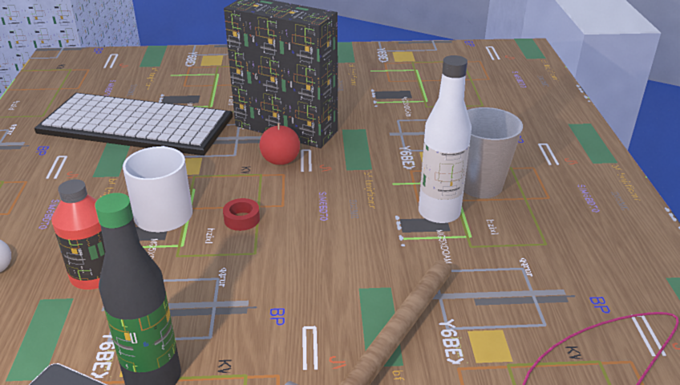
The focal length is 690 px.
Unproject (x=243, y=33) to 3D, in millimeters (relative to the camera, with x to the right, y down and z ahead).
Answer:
(-149, -246, 1071)

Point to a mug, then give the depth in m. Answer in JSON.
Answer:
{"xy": [158, 194], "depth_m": 0.915}

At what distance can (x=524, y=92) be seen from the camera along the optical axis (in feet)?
4.218

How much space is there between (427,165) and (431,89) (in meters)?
0.403

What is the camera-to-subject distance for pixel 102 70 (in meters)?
1.362

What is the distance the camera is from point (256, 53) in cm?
108.0

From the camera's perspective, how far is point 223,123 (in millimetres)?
1168

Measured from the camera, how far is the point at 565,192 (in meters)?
1.026

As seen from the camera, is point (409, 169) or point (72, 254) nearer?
point (72, 254)

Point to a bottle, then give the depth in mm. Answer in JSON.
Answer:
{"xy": [446, 147], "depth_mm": 896}

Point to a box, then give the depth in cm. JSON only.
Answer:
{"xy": [284, 67], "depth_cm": 107.1}

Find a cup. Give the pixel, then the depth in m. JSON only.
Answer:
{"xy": [490, 152], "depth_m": 0.956}

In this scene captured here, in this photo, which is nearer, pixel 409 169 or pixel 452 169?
pixel 452 169

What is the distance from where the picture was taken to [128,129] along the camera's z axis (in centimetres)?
114.6

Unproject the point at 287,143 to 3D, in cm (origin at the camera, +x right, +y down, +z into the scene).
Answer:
(-8.0, -7.3, 105.1)

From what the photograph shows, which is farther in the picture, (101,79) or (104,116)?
(101,79)

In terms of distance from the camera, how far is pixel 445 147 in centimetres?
89.6

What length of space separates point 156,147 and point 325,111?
0.280 metres

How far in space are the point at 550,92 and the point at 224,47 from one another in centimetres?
66.3

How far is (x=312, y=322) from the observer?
2.665 feet

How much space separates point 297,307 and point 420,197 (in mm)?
252
